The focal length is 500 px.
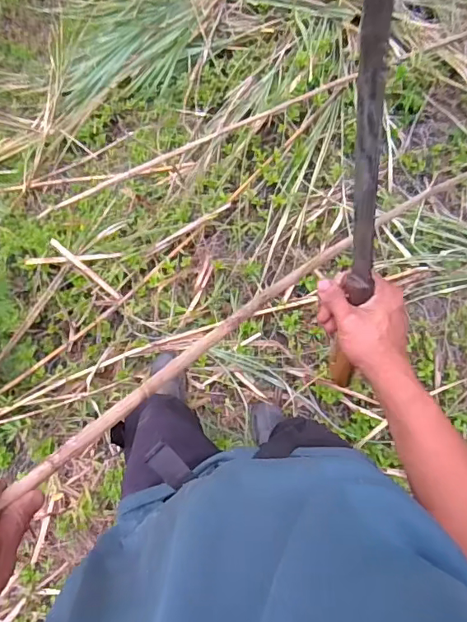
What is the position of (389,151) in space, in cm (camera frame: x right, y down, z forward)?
(52.6, -53.9, 173.4)

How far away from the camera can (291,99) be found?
1.835 meters

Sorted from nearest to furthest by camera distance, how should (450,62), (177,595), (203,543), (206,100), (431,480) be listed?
(177,595)
(203,543)
(431,480)
(450,62)
(206,100)

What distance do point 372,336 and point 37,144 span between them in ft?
7.246

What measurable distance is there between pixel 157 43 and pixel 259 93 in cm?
80.5

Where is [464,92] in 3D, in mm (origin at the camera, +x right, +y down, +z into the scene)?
(839, -795, 1895)

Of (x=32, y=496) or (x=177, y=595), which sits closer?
(x=177, y=595)

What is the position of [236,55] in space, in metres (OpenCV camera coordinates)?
(0.010, -1.098, 2.191)

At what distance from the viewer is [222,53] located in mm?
2253

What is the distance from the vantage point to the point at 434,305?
5.170ft

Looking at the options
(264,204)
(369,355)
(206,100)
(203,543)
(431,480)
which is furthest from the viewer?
(206,100)

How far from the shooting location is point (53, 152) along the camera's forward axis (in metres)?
2.255

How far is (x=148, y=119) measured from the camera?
2.247 metres

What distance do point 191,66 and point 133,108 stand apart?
1.072 ft

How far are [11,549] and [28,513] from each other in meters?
0.029

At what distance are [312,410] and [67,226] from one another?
3.464 ft

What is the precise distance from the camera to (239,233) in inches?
61.94

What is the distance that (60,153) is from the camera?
2251 millimetres

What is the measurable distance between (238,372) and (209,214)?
21.05 inches

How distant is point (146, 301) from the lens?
1.497 metres

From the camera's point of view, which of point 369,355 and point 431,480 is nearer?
point 431,480

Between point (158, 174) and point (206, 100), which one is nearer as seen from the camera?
point (158, 174)

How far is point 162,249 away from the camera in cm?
157.9
